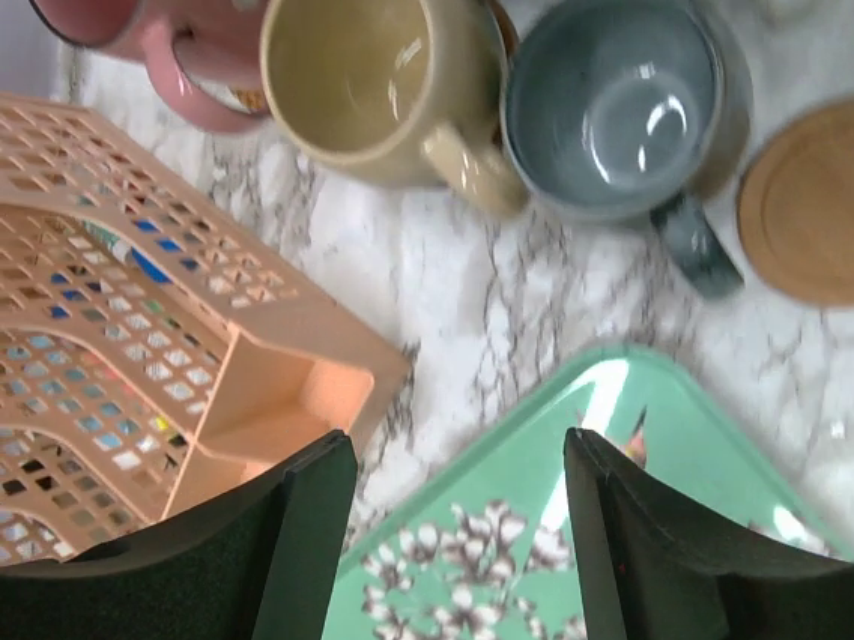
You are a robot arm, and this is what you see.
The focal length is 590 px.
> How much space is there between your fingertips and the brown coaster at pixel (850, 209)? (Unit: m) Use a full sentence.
The gap between the jaw tips and the brown coaster at pixel (850, 209) is about 0.219m.
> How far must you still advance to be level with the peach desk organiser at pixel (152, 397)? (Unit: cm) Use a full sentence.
The remaining forward travel before the fingers are even with the peach desk organiser at pixel (152, 397) is 13.0cm.
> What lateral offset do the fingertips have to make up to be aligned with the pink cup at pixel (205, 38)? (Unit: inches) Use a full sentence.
The arm's lateral step to align the jaws with the pink cup at pixel (205, 38) is 4.8in to the left.
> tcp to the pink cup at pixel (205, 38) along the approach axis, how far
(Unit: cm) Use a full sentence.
In the gripper's forward direction, the gap from the tips to the pink cup at pixel (205, 38) measures 20.9cm.
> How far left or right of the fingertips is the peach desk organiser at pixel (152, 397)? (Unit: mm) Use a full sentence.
Taken left-right from the claw, the peach desk organiser at pixel (152, 397) is located 191mm to the left.
